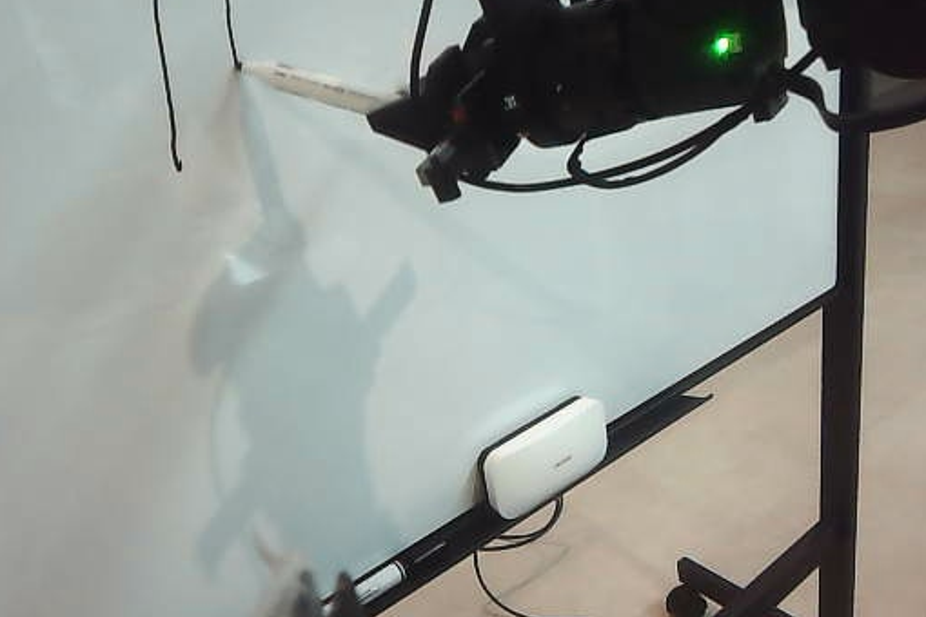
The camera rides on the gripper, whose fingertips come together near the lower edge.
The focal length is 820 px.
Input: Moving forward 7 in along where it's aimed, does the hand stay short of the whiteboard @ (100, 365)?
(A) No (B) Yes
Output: B
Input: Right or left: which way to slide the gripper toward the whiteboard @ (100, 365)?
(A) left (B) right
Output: A
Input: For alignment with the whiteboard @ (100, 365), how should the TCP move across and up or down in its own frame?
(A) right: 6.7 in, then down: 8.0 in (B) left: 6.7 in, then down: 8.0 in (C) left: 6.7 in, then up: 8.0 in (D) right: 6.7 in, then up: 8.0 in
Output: B
